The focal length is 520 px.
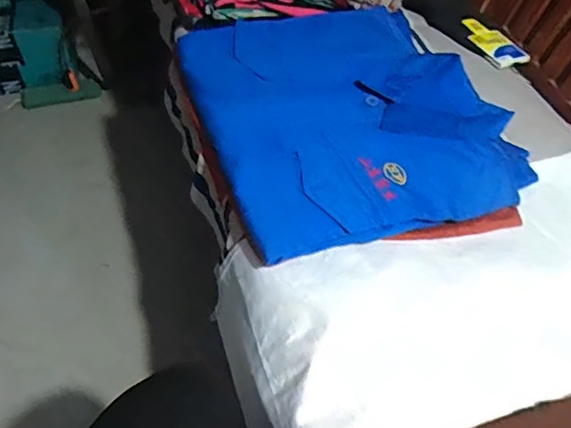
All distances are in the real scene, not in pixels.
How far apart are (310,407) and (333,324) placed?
7.6cm

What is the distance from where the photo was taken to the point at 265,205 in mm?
538

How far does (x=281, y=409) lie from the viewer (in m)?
0.458

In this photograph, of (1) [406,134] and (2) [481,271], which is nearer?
(2) [481,271]

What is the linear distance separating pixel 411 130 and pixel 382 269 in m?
0.192

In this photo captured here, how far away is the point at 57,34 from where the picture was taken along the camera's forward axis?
3.553 feet

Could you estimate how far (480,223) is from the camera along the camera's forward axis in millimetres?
566

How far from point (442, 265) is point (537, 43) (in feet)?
1.408

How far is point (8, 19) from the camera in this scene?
1057 millimetres

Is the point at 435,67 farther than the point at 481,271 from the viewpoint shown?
Yes

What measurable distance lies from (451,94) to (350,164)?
195mm

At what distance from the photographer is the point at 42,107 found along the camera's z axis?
115.7 cm

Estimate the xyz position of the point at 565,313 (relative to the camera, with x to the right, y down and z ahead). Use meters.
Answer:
(0.274, 0.098, 0.523)

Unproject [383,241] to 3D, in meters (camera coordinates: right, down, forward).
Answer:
(0.101, 0.028, 0.545)

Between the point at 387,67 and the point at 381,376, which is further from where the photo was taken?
the point at 387,67

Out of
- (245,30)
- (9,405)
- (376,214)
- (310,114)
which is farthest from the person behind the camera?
(9,405)

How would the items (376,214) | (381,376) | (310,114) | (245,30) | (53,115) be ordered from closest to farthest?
(381,376)
(376,214)
(310,114)
(245,30)
(53,115)

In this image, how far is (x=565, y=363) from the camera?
49.0 centimetres

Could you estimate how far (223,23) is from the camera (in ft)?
2.256

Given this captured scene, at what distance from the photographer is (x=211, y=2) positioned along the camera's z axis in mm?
674

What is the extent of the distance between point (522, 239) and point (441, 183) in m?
0.103

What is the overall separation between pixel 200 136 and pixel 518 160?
0.372 meters

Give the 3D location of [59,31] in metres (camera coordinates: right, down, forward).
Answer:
(-0.479, -0.387, 1.084)
